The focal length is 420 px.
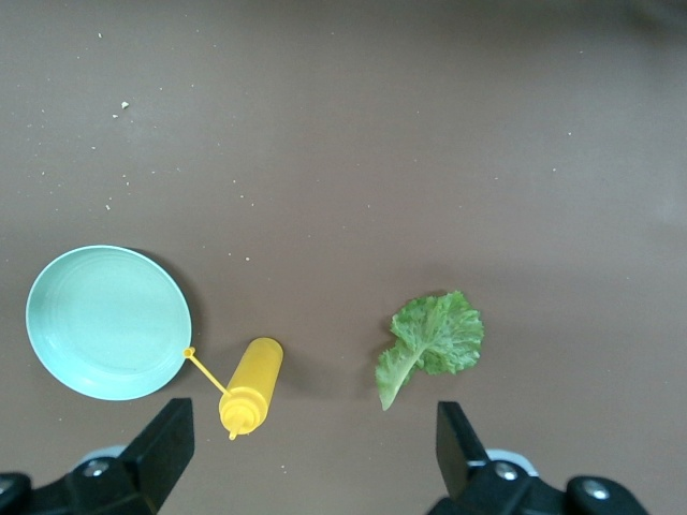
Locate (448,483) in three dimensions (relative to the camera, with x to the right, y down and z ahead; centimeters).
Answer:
(3.2, 7.1, 13.0)

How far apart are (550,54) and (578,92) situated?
5.7 centimetres

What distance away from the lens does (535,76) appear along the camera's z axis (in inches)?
19.14

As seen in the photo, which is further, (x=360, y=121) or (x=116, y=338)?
(x=116, y=338)

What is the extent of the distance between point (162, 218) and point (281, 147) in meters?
0.169

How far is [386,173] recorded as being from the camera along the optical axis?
50.2 centimetres

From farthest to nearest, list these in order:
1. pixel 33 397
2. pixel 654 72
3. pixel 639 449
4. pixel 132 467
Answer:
pixel 639 449 > pixel 33 397 > pixel 654 72 > pixel 132 467

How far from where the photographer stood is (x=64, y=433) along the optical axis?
55.4cm

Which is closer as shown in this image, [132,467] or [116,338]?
[132,467]

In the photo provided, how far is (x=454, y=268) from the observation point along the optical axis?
0.526 m

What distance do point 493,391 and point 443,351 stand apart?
0.102m

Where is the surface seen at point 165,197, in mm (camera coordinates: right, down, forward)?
(-218, -74, 500)

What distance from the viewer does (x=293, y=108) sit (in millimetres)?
485

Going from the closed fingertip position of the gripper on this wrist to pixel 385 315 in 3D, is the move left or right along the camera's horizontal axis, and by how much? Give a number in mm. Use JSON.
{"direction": "right", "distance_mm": 62}

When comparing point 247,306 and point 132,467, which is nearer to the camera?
point 132,467

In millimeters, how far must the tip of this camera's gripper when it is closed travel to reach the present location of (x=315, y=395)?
408

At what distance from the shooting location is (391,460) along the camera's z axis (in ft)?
1.880

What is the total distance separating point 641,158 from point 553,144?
0.113 metres

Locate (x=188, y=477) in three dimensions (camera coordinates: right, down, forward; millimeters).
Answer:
(-219, 303, 571)

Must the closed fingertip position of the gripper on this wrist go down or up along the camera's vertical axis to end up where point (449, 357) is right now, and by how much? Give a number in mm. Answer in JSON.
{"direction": "down", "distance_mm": 66}

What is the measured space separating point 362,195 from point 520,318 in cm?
26.0

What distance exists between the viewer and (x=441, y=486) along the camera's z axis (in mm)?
583

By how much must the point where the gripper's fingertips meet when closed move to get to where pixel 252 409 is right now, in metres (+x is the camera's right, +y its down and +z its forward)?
(-0.078, 0.082, 0.228)

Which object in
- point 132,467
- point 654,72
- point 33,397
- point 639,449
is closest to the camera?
point 132,467

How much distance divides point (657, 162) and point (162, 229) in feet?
2.017

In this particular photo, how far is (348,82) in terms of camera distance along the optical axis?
482 mm

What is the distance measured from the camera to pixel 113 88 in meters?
0.476
